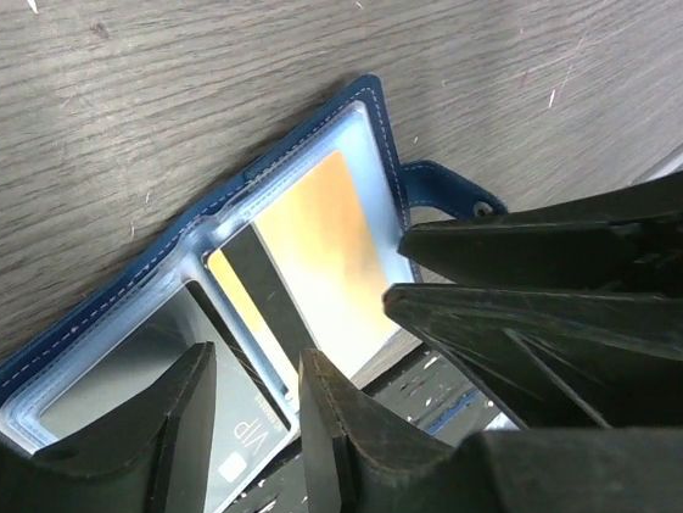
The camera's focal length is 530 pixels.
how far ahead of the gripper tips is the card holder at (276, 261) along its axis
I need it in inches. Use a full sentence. Measured along the approach axis, the fingertips are short of the card holder by 1.2 inches.
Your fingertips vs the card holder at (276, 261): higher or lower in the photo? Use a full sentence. The fingertips are lower in the photo.
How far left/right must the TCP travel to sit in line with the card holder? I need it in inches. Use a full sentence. The horizontal offset in the image from the tool tip to the card holder is 0.3 inches to the right.
